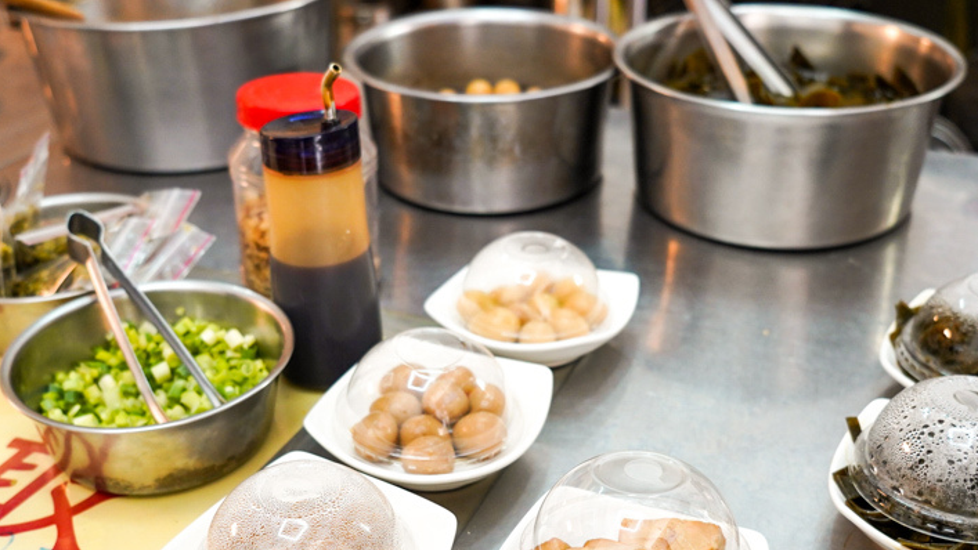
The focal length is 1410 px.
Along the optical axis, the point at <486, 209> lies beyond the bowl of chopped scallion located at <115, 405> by 9.7 in.
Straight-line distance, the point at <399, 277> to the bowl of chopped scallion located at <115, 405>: 9.7 in.
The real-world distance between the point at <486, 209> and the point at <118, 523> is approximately 15.6 in.
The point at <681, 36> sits 42.2 in from the camera.
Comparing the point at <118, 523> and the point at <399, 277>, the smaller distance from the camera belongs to the point at <118, 523>.
